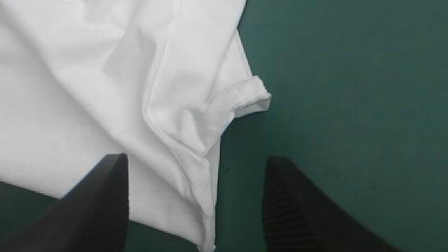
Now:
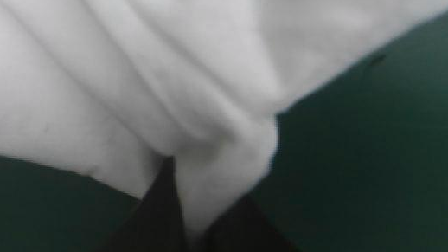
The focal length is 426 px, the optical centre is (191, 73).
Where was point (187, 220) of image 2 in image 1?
on the gripper
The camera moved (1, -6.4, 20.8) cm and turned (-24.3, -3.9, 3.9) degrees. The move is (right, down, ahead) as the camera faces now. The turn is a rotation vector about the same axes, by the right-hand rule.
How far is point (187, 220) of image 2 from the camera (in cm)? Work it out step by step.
Match in image 1: it moves with the camera, so can't triangulate
Estimated depth ~ 9.6 cm
